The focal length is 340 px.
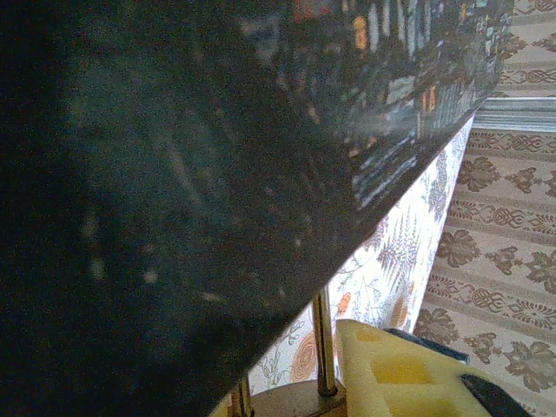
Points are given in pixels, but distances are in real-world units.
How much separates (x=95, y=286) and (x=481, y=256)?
2.072 ft

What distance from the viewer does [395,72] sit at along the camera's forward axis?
6.7 cm

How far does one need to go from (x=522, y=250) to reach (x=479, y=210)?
0.297 ft

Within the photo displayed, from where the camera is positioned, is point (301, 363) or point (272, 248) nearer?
point (272, 248)

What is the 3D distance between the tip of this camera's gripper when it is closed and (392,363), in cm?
3.1

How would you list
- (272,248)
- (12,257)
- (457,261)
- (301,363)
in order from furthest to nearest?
(457,261)
(301,363)
(272,248)
(12,257)

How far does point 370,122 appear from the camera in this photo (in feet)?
0.21

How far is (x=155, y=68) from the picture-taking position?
1.46 inches

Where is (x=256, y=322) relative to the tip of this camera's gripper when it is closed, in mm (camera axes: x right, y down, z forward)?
(-6, -16, -38)

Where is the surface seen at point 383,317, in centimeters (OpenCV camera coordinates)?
(11.3, 12.0, 37.2)

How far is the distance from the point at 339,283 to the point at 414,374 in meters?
0.19

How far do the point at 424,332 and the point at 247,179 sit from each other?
606 mm

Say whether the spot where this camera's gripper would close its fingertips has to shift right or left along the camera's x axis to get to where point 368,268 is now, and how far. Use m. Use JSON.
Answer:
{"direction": "right", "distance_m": 0.077}

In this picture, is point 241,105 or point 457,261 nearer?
point 241,105

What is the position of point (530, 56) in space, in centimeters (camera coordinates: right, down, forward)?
(36.6, -22.5, 49.2)

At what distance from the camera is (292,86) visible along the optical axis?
50mm

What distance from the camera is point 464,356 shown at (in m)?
0.34

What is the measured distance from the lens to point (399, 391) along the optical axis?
0.191 ft

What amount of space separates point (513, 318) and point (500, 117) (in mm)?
343

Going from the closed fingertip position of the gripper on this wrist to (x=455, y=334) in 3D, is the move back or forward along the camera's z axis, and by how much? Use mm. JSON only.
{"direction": "forward", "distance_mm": 444}

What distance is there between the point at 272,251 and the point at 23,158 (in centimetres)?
3.5

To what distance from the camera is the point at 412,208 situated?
1.241ft

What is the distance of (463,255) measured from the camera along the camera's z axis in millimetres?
571

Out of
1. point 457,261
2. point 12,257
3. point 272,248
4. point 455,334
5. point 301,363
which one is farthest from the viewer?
point 457,261

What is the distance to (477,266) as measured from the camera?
0.56m

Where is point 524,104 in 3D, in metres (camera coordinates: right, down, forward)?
(0.417, -0.179, 0.573)

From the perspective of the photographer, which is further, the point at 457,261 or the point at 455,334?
the point at 457,261
